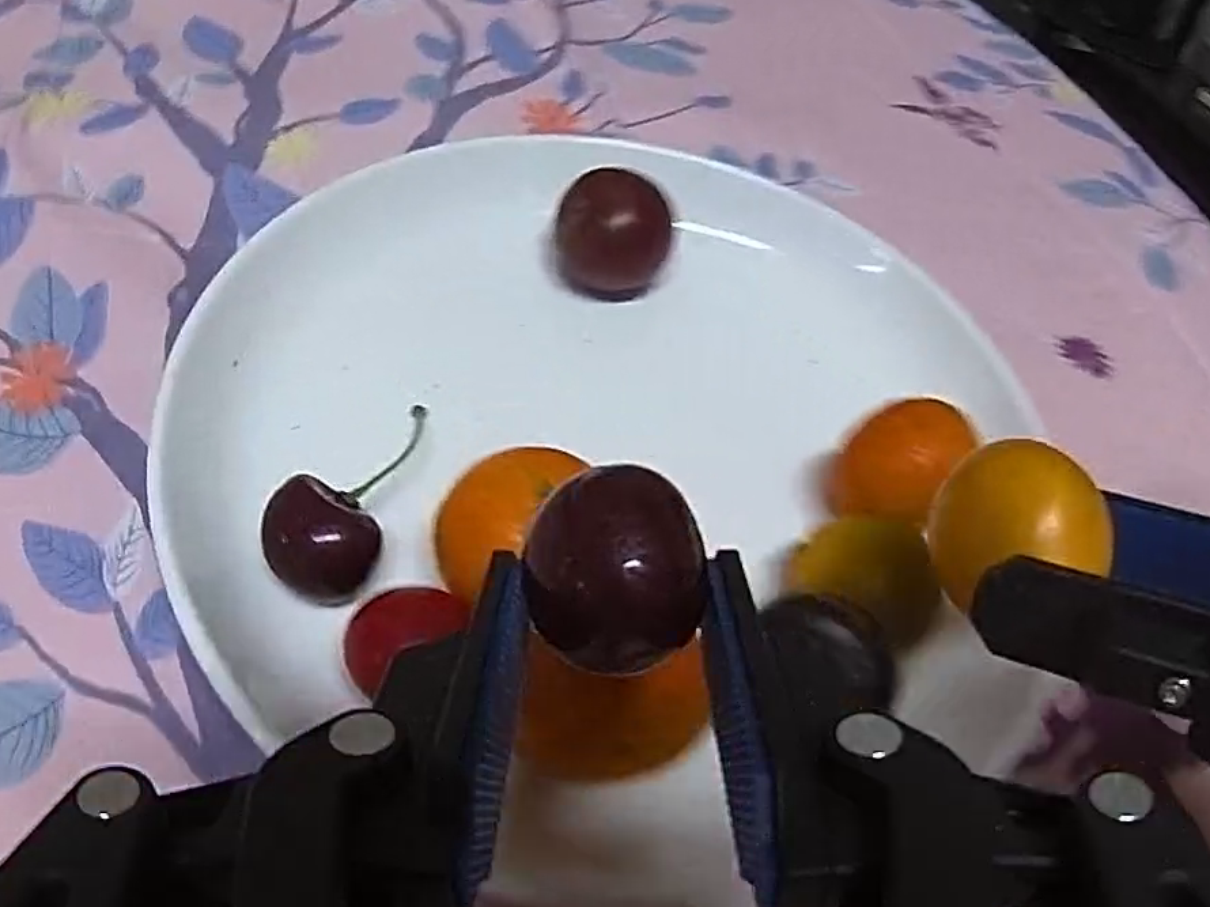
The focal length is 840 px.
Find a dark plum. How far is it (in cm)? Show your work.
Location: (611, 548)
Edges: (604, 466), (625, 673)
Size in pixels = sqrt((625 - 604)**2 + (673 - 466)**2) = 208 px
Physical size ~ 3.0 cm
Depth = focal length * physical size / size in pixels = 840 * 3.0 / 208 = 12.1 cm
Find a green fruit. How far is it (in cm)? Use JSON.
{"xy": [868, 560], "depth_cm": 18.8}
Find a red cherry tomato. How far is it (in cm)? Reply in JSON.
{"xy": [392, 622], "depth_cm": 16.1}
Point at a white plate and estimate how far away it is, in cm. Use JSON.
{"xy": [407, 284], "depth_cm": 25.7}
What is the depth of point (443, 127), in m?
0.319
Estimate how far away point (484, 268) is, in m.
0.270
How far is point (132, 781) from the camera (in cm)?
6.3
